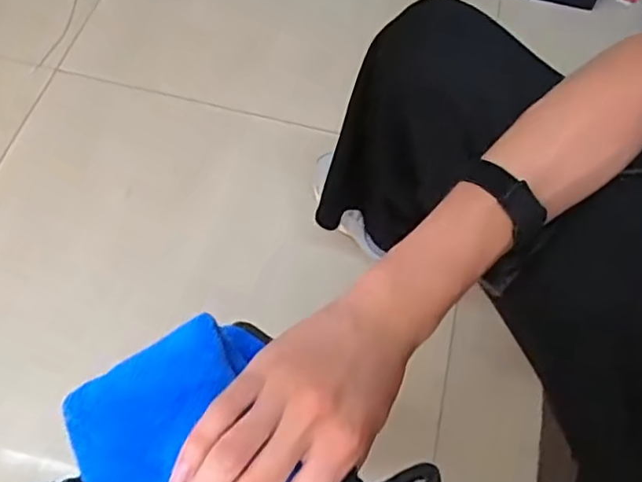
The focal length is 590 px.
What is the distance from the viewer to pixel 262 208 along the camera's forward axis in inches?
40.40

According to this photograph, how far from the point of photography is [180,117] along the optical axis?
40.44 inches

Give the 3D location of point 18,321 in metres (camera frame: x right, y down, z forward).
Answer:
(-0.447, 0.114, 0.939)

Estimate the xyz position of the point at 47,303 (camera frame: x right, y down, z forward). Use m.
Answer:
(-0.415, 0.090, 0.958)

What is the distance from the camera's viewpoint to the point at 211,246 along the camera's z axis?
3.361 ft

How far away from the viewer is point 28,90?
3.510 feet

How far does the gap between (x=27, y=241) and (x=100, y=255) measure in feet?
0.360

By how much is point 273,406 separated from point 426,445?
2.088 feet

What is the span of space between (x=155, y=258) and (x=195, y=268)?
0.067 meters

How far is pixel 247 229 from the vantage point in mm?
1026

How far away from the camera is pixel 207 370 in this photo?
0.324 metres

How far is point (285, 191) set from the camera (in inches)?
40.28

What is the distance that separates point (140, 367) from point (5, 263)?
742 millimetres

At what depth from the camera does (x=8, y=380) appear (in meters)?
0.912

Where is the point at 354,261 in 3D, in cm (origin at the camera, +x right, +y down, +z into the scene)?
(5.6, 2.9, 97.8)

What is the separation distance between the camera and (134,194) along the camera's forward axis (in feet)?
3.307
